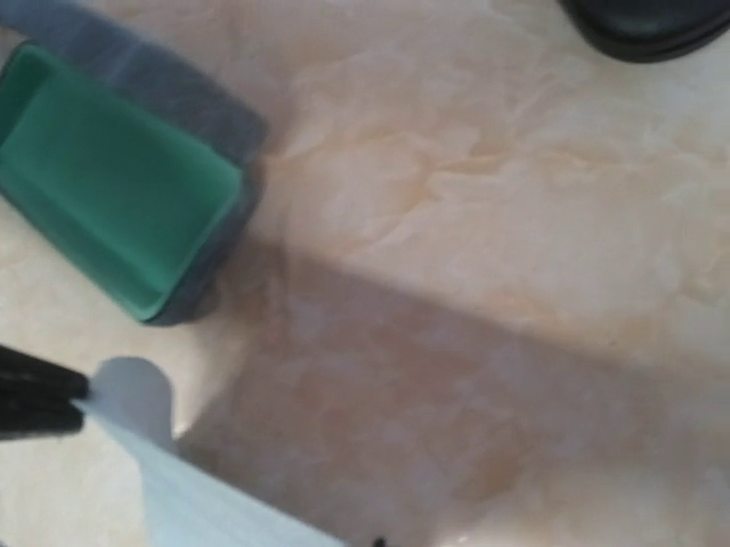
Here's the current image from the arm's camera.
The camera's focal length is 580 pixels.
Kindly provide the distance between the spot at (x=334, y=40) and the spot at (x=575, y=475). I need it in centimetres. Answer in JSON. Answer: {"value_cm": 17.5}
Depth of the spot at (x=575, y=475) from the viewer in centimetres? Answer in JSON. Answer: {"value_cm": 16.6}
So how far away from us is the spot at (x=334, y=40) in this picture in centimetres? Answer in JSON. Answer: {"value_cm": 21.4}
Find the distance between the spot at (x=392, y=104) and the camera. I need it in centimetres. Answer in JSON. Answer: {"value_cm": 20.2}
How far is the spot at (x=209, y=24) from the spot at (x=256, y=210) in centimetres? Answer in JSON. Answer: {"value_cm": 9.0}
How far from the camera would you say the spot at (x=29, y=400) is in centimetres? Answer in JSON. Answer: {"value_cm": 10.4}
What's the depth to the spot at (x=217, y=238) in centimetres? Answer in JSON. Answer: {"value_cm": 20.1}
quick q: the spot at (x=209, y=24) under 10 cm from the cam? Answer in JSON. Answer: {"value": false}
